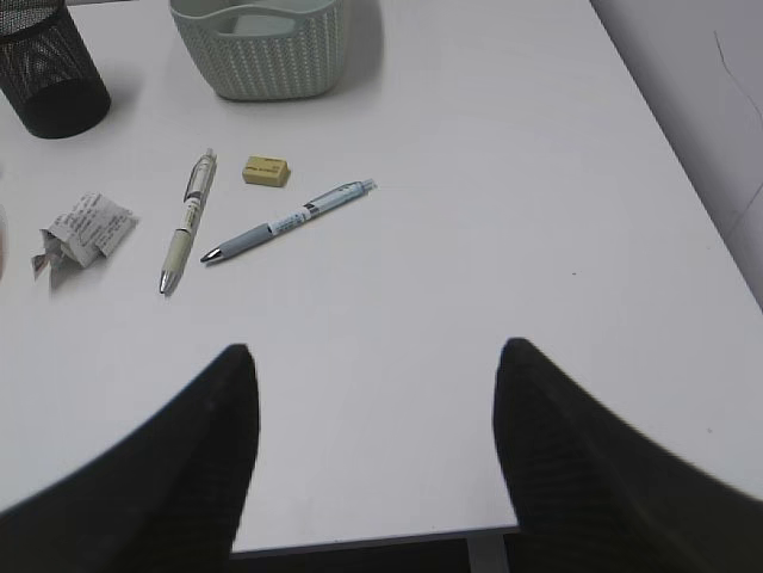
When the white pen @ (194,199) and the basket @ (264,50) are compared by distance to the fingertips, the closer is the white pen.
Measured sideways from the fingers, the position of the yellow eraser block is 8.4 cm to the left.
Only counting the approach direction, the yellow eraser block is forward of the fingertip plane by 35.6 cm.
From the end effector fingertips to the pale blue pen @ (340,196) it is 33.8 cm.
